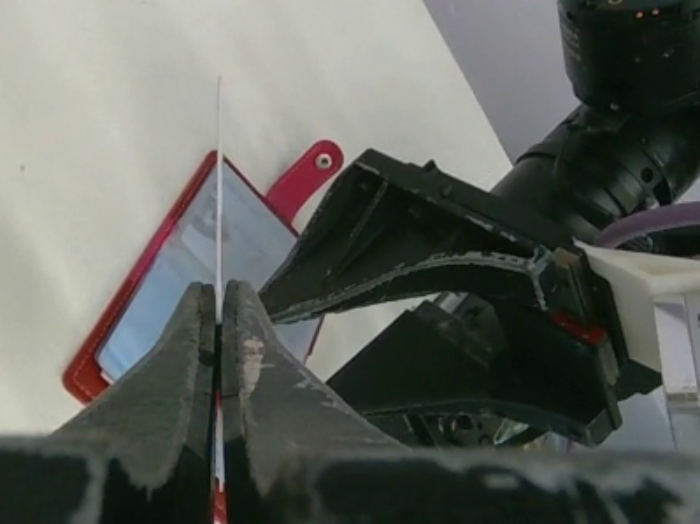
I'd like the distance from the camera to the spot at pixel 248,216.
38.3 cm
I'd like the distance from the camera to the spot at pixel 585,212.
30.8 cm
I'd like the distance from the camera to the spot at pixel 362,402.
34.9 cm
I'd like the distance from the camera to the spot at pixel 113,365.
29.1 cm
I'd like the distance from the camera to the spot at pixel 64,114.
32.0 cm
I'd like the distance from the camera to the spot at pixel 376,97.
55.0 cm
